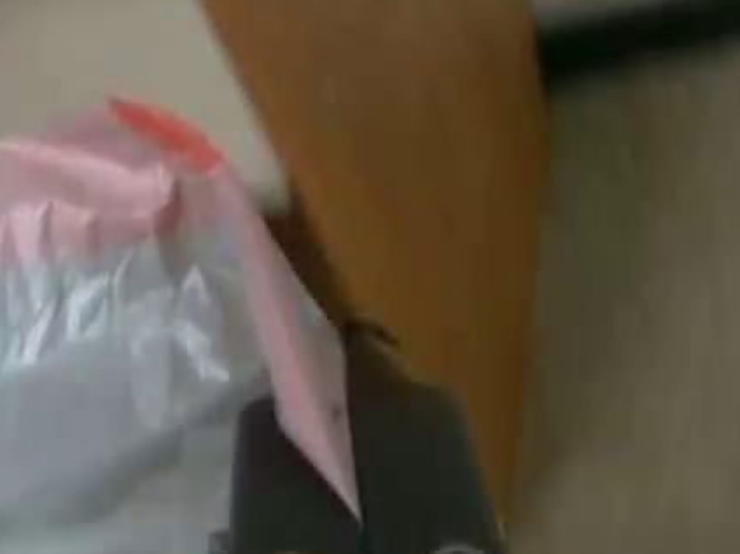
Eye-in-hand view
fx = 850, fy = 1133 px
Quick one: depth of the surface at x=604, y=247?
63.9 cm

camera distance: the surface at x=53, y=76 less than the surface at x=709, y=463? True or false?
true

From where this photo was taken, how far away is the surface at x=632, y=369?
58.7 cm

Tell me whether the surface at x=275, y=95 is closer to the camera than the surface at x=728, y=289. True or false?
true

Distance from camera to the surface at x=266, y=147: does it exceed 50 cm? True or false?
false

